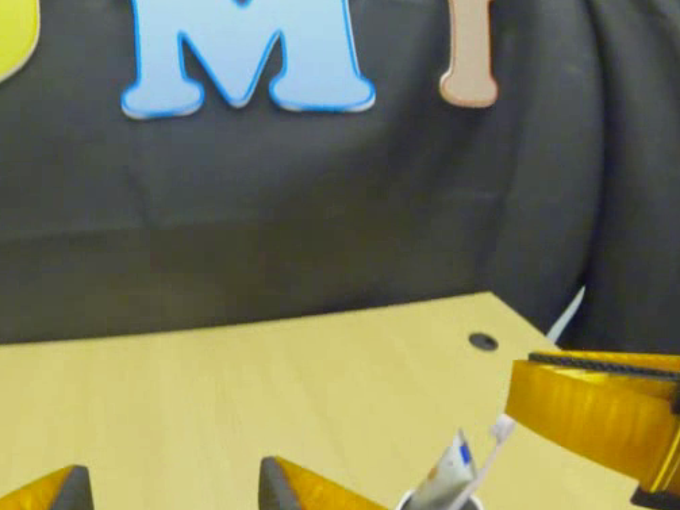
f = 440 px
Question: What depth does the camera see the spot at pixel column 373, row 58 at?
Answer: 68.2cm

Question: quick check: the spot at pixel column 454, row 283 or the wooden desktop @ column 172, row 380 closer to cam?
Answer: the wooden desktop @ column 172, row 380

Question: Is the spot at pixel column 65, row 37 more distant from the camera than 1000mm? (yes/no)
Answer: no

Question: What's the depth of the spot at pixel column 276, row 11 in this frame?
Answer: 57.2cm

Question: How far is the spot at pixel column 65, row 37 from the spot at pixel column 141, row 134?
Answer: 21.4cm

